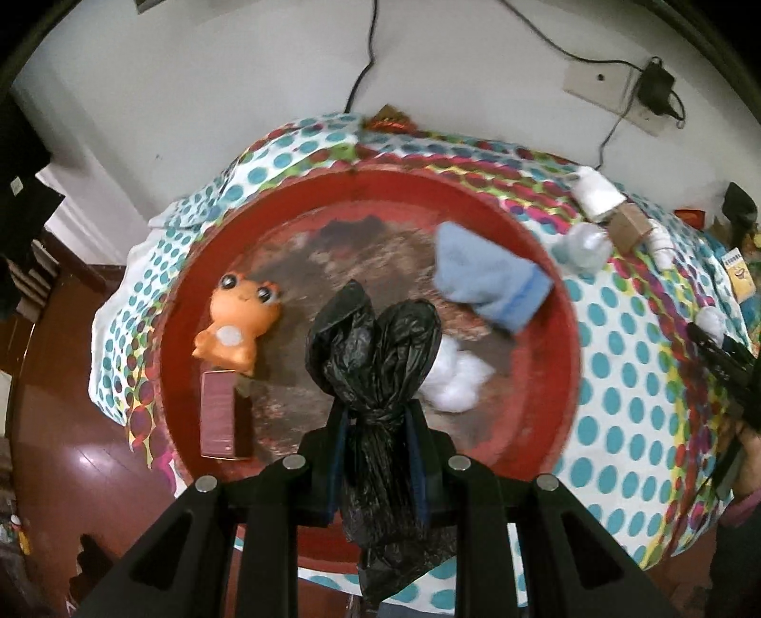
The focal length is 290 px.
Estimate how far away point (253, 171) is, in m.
0.293
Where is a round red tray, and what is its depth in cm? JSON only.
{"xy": [444, 194], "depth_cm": 24.4}
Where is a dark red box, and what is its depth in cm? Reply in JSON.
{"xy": [218, 414], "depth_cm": 17.0}
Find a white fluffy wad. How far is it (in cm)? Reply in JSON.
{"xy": [457, 381], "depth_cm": 17.3}
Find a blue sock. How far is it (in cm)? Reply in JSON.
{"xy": [490, 285], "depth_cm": 19.4}
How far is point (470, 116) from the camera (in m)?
0.305
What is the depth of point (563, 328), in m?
0.179
